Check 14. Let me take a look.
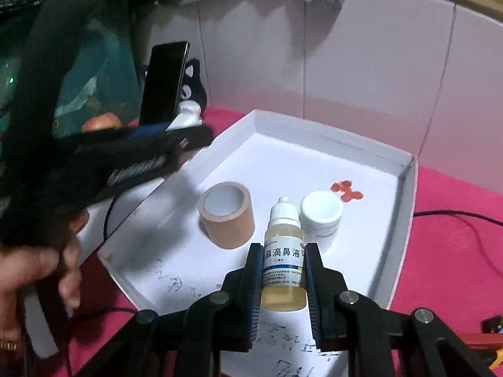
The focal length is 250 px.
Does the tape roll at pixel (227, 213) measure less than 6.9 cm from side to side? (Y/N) Y
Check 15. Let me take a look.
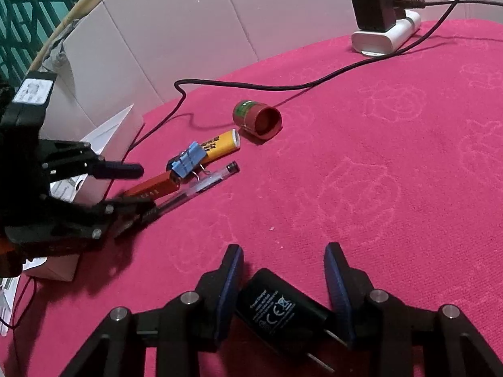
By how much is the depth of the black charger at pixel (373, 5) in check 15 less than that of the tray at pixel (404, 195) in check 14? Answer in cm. 6.5 cm
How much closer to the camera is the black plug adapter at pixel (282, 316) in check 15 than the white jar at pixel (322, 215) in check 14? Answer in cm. 10.8 cm
